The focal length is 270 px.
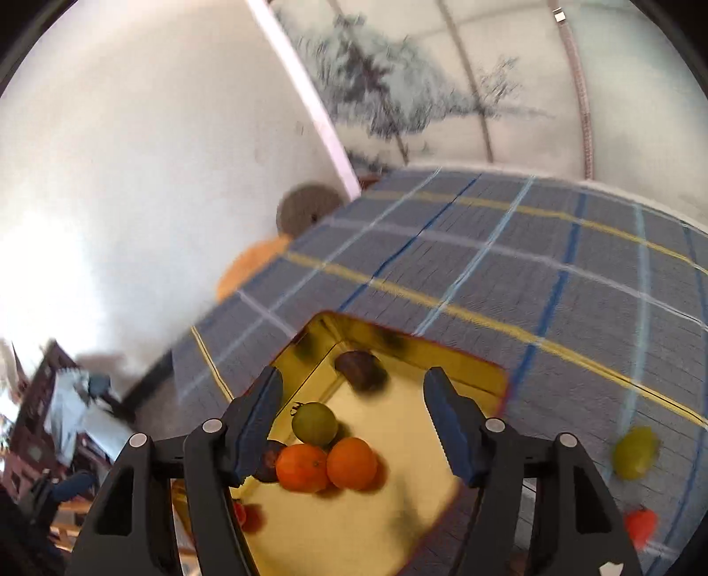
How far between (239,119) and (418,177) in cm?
130.2

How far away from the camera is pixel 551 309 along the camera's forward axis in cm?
20.4

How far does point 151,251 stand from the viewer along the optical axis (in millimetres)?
1212

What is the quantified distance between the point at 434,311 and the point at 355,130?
149.1cm

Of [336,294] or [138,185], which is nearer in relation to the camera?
[336,294]

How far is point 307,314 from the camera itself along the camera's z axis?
1.094ft

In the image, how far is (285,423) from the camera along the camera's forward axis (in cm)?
23.2

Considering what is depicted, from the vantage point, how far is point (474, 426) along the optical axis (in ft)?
0.240

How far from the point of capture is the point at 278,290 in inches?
15.83

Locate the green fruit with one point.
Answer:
(633, 452)

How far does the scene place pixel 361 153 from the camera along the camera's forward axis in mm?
1485

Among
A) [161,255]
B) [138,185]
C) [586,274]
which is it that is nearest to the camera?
[586,274]

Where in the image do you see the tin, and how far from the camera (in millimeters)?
[463, 358], 165 millimeters

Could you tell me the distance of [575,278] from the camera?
21.0 cm

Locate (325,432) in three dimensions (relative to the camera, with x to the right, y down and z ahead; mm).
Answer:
(-20, 98, 188)

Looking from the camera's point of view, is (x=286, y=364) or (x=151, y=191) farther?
(x=151, y=191)

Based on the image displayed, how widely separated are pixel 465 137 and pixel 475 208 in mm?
843

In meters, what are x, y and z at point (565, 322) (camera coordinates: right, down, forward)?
(0.190, 0.018, 0.188)

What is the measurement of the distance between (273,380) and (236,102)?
1696mm
